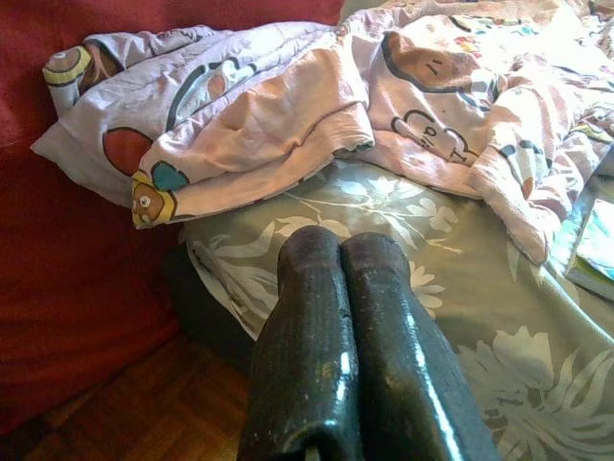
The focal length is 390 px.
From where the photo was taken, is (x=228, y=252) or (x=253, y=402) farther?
(x=228, y=252)

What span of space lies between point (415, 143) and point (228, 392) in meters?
0.546

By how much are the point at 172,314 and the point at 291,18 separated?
610 mm

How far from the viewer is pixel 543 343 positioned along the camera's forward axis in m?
0.330

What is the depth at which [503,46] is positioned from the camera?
81.3cm

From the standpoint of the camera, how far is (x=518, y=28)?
914 mm

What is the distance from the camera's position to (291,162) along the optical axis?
0.431 m

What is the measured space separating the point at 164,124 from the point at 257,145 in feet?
0.431

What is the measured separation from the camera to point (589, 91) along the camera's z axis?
495 mm

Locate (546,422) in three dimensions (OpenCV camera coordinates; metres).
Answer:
(0.213, 0.170, 0.341)

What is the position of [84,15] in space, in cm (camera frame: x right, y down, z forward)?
(-26.2, -25.4, 45.4)

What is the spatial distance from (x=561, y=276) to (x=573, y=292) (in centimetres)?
1.7

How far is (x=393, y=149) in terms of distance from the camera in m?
0.459

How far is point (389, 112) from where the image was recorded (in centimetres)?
47.3

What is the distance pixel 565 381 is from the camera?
0.321 m

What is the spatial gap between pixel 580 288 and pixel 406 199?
18.2 centimetres

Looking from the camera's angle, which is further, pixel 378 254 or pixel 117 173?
pixel 117 173

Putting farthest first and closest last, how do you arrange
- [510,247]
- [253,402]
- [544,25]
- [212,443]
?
1. [544,25]
2. [212,443]
3. [510,247]
4. [253,402]

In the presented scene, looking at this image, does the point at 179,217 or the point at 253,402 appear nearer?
the point at 253,402

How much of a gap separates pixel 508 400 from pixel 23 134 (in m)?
0.595

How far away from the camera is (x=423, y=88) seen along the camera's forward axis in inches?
18.71

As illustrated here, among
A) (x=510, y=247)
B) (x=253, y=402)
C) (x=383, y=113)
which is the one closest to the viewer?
(x=253, y=402)

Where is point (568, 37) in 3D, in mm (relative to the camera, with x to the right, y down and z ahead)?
(602, -444, 879)
